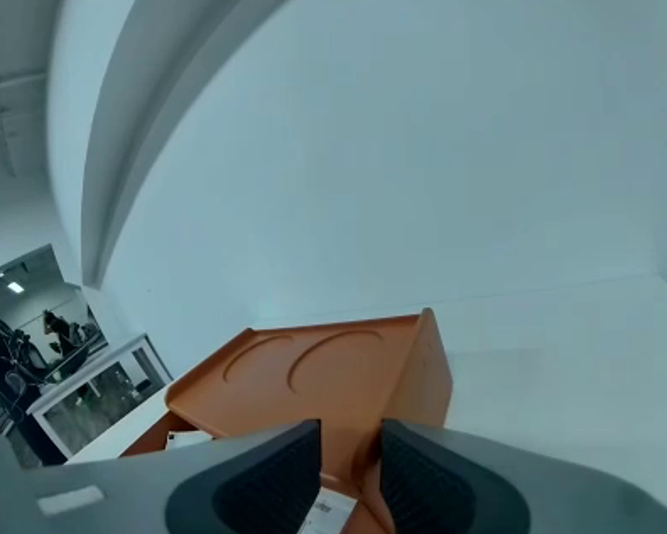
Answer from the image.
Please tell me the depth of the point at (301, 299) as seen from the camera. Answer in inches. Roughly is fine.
That's 20 in.
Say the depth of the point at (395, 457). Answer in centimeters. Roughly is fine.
I'd estimate 8 cm.
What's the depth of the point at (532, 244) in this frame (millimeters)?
The camera is 254 mm from the point at (532, 244).
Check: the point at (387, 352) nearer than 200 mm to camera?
Yes
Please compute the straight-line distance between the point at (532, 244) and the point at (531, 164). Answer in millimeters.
93 mm
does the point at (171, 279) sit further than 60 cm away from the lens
Yes
